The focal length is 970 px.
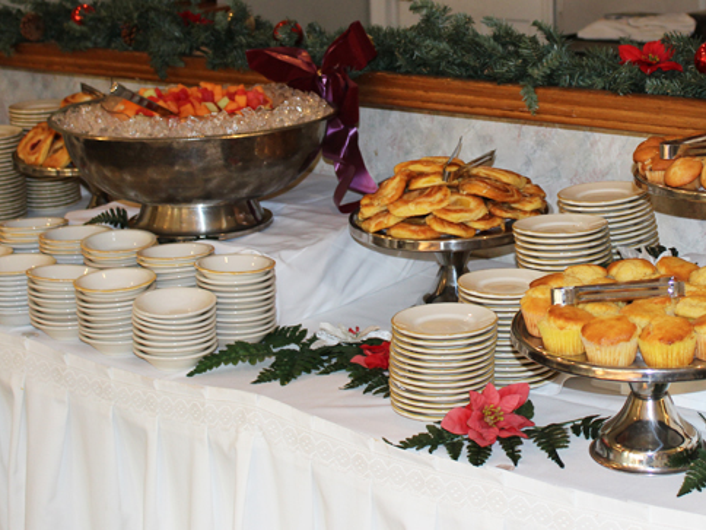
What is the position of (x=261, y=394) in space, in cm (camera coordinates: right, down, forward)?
(-13, 18, 139)

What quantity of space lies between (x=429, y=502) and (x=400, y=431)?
10 centimetres

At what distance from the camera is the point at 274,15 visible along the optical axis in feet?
15.5

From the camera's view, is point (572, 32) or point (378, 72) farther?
point (572, 32)

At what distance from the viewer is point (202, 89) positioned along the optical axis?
1891 millimetres

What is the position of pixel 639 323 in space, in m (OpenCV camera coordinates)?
(0.31, 0.06, 1.04)

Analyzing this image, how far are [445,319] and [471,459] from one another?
21cm

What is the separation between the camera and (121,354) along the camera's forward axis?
61.1 inches

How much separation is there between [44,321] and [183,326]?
306 mm

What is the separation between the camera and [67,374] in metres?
1.59

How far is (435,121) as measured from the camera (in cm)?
201

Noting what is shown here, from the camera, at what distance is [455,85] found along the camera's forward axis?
1887 millimetres

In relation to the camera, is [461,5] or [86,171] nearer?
[86,171]

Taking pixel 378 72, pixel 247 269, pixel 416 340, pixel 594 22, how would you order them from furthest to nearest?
pixel 594 22, pixel 378 72, pixel 247 269, pixel 416 340

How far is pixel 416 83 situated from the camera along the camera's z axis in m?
1.96

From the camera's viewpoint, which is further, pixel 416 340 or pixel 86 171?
pixel 86 171

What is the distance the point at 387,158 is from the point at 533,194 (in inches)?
22.0

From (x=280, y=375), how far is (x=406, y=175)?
415 mm

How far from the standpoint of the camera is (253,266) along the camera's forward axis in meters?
1.55

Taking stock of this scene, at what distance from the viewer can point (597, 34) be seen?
3.95 meters

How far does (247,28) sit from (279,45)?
10cm

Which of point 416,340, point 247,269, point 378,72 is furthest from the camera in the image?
point 378,72

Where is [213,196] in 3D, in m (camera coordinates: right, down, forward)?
(-0.24, -0.12, 1.71)
